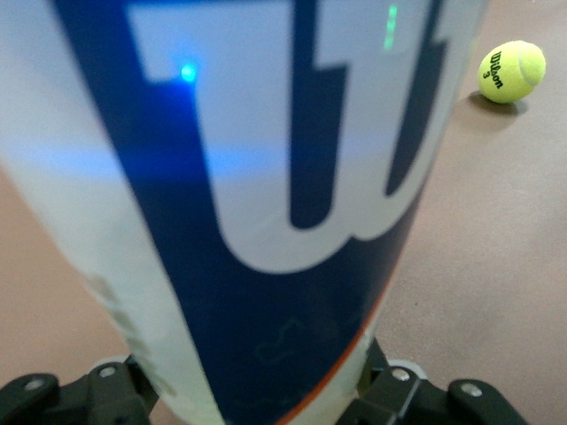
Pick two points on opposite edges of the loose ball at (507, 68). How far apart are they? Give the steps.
True size ≈ 7.5 cm
Edges: (490, 51), (531, 92)
Apparent size = √((531 − 490)² + (92 − 51)²) = 58 px
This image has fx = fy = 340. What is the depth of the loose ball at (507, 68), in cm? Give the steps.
Distance = focal length × true size ÷ apparent size = 340 × 7.5 ÷ 58 = 44.0 cm
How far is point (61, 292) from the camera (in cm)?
23.1
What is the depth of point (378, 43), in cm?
7.5
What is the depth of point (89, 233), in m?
0.082
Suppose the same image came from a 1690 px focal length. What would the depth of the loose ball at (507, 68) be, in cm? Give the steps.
Distance = focal length × true size ÷ apparent size = 1690 × 7.5 ÷ 58 = 218.5 cm
